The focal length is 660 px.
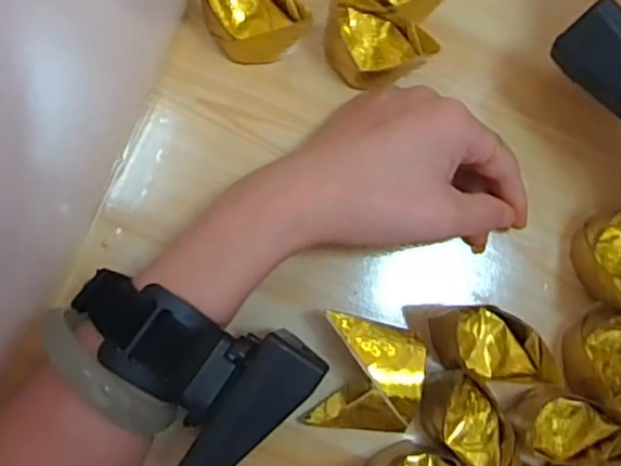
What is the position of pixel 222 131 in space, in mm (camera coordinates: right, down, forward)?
(-42, -49, 320)

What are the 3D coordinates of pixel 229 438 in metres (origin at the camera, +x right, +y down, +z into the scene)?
(-0.034, 0.086, 0.277)

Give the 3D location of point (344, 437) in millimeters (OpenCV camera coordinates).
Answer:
(16, 98, 314)

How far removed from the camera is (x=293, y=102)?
1.090 ft

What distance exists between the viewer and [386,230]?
0.27m

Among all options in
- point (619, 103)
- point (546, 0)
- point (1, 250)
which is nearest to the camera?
point (619, 103)

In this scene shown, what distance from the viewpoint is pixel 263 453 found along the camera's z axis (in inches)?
12.07

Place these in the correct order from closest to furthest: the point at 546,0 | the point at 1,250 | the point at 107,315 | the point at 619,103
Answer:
the point at 107,315, the point at 619,103, the point at 546,0, the point at 1,250

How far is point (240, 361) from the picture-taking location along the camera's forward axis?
10.85 inches

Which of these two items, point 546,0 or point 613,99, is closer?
point 613,99

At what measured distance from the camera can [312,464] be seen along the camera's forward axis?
31.1cm

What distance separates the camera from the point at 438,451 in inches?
11.74

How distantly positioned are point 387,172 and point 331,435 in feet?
0.43

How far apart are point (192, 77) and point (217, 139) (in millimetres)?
34

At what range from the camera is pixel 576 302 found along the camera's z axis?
0.34 m

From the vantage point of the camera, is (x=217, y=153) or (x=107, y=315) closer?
(x=107, y=315)

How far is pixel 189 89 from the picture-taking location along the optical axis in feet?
1.05

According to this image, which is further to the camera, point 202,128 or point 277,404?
point 202,128

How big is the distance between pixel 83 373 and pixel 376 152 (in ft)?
0.47

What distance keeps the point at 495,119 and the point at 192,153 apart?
0.16 m

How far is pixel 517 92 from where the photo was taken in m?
0.34

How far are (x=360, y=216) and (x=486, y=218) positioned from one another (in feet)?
0.21

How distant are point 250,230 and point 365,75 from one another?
4.12 inches
